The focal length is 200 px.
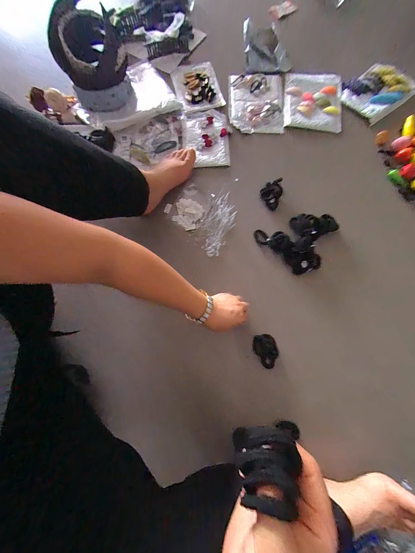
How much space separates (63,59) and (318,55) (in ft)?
2.995

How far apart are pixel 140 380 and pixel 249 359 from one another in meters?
0.236

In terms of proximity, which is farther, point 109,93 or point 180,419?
point 109,93

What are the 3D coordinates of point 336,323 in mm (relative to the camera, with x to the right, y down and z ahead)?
(290, 106, 454)

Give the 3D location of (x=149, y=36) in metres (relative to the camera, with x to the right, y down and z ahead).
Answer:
(-0.161, -0.670, 0.564)

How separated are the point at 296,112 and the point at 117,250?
0.652m

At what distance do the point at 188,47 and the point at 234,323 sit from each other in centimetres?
82.9

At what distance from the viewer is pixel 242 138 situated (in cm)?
56.0

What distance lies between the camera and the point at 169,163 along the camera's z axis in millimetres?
495

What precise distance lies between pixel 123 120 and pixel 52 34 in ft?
0.679

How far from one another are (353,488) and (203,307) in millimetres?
404

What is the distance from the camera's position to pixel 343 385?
0.424 m

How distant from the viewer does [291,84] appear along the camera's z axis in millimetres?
596

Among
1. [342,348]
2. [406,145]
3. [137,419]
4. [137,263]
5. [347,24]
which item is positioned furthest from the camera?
[347,24]

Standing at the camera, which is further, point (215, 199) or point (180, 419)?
point (215, 199)

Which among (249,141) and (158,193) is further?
(249,141)

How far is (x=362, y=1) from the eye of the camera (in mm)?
710

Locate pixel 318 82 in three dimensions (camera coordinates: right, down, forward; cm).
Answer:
(32.7, -57.3, 59.6)

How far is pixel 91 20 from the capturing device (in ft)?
1.649

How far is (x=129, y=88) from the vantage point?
0.584m

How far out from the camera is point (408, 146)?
523mm

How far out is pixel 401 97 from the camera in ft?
1.887

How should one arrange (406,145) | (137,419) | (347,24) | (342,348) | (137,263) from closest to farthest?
1. (137,263)
2. (137,419)
3. (342,348)
4. (406,145)
5. (347,24)
